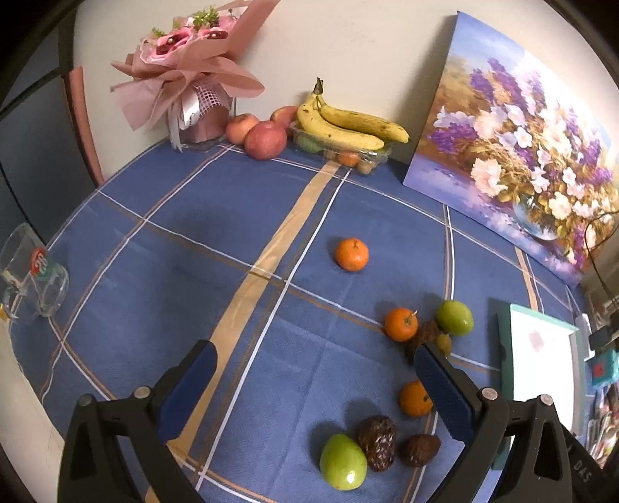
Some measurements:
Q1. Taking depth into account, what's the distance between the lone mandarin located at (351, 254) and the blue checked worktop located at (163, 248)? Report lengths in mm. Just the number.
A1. 236

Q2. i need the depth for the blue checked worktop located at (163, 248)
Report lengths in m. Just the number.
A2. 0.261

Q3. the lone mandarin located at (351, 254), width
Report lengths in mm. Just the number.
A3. 40

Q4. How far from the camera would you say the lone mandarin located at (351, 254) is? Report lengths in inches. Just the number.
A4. 10.3

